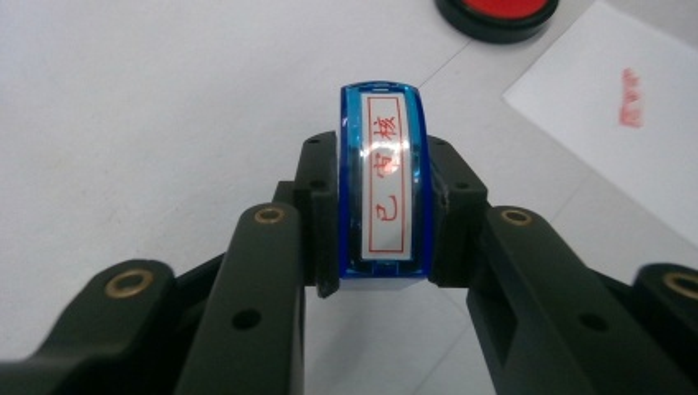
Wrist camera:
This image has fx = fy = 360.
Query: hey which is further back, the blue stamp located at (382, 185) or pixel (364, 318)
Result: pixel (364, 318)
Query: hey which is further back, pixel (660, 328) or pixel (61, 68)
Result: pixel (61, 68)
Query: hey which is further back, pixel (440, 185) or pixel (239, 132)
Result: pixel (239, 132)
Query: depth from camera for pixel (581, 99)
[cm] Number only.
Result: 19
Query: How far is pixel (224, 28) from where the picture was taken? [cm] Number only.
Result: 19
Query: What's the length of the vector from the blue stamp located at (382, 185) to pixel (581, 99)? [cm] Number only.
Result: 15
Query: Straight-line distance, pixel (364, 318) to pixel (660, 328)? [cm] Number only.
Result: 10
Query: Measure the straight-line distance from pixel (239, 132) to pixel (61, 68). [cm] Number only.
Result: 10
